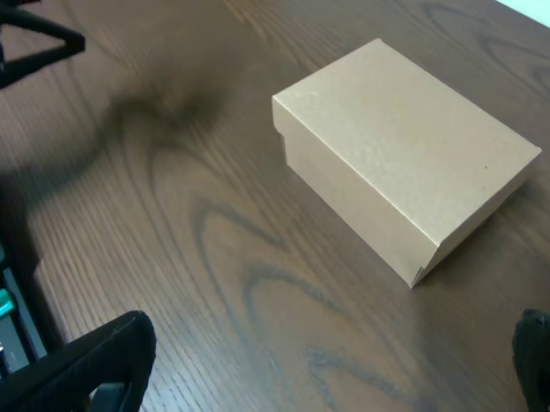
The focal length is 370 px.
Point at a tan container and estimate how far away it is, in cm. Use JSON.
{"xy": [414, 164], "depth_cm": 29.3}
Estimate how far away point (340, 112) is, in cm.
32.3
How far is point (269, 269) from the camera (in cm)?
35.7
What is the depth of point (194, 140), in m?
0.442
